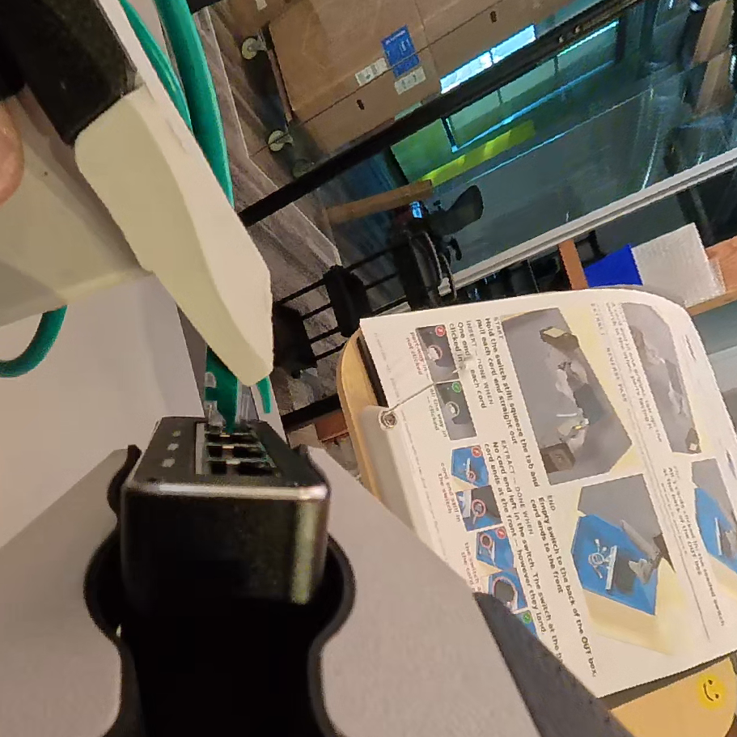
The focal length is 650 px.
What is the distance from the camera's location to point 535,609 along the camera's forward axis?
444 millimetres

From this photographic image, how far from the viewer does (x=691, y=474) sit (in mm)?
560

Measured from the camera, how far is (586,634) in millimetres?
454

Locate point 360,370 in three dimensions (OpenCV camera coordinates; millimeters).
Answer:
(-9, 6, 458)

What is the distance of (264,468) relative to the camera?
0.307 feet

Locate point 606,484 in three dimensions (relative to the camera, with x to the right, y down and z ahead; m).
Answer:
(0.163, 0.089, 0.508)

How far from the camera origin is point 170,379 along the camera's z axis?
54.6 cm

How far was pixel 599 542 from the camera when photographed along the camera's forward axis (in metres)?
0.49

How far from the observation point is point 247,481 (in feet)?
0.27

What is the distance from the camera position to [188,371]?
58.7 cm

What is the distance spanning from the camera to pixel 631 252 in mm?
1767

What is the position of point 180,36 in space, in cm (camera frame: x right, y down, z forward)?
(-4.0, -6.5, 14.5)
